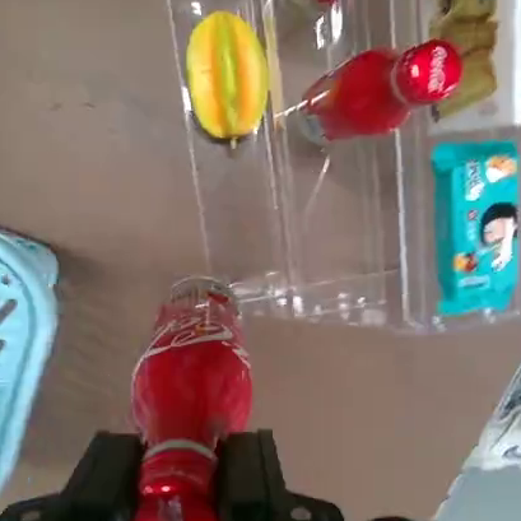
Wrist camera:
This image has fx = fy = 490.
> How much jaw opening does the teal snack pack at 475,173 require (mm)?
53
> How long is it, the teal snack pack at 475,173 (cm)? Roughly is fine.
12
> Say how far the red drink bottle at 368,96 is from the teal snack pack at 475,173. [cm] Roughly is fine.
10
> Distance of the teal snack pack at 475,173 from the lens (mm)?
324
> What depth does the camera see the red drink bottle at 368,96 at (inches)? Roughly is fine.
11
